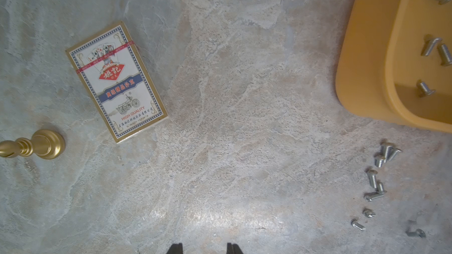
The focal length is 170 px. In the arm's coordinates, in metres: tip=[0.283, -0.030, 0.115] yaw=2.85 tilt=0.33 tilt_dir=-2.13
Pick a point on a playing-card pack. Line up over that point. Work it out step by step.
Playing-card pack: pixel (116, 81)
Where the gripper would land: (199, 184)
Error right in the picture ≈ -0.076 m
Error up in the picture ≈ 0.101 m
Picture right, in the arm's axes = (cos(yaw), sin(yaw)) = (cos(2.85), sin(2.85)) = (-0.958, 0.287)
Picture up, in the arm's axes = (-sin(yaw), cos(yaw)) = (-0.287, -0.958)
Move = error right × picture right + error up × picture up = -0.076 × (-0.958, 0.287) + 0.101 × (-0.287, -0.958) = (0.044, -0.119) m
New position = tip + move = (0.283, -0.030) + (0.044, -0.119) = (0.327, -0.149) m
Distance to move = √(0.044² + (-0.119)²) = 0.127 m
Lined up before moving (within 0.02 m)? 0.127 ≥ 0.02, so no
